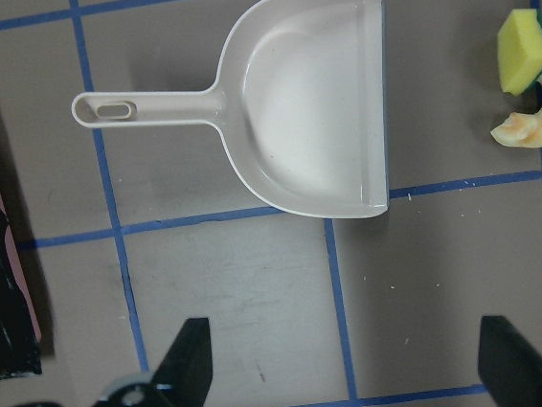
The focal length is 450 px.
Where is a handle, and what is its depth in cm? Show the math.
Position in the image: (145, 107)
Edges: (72, 109), (223, 107)
Span in pixels = sqrt((223 - 72)^2 + (109 - 107)^2) = 151 px
Real span ≈ 13.3 cm
Distance from the camera = focal length * real span / span in pixels = 450 * 13.3 / 151 = 39.6 cm
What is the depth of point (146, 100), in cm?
41.4
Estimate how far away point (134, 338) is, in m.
0.532
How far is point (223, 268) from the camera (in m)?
0.515
